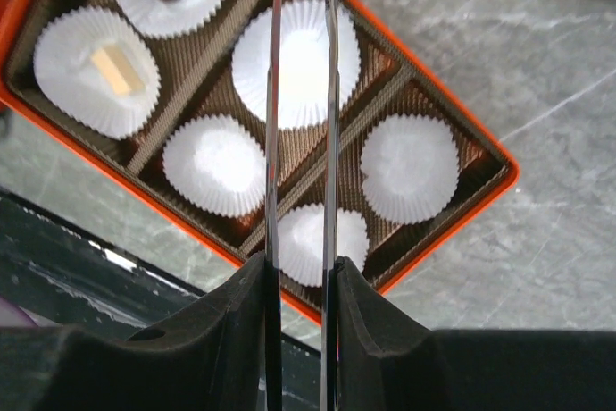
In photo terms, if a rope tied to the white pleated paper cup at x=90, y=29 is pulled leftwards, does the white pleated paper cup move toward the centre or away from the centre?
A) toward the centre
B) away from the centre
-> B) away from the centre
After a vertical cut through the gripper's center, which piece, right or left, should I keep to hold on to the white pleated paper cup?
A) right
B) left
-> B) left
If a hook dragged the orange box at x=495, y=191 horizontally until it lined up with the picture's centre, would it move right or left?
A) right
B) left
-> B) left
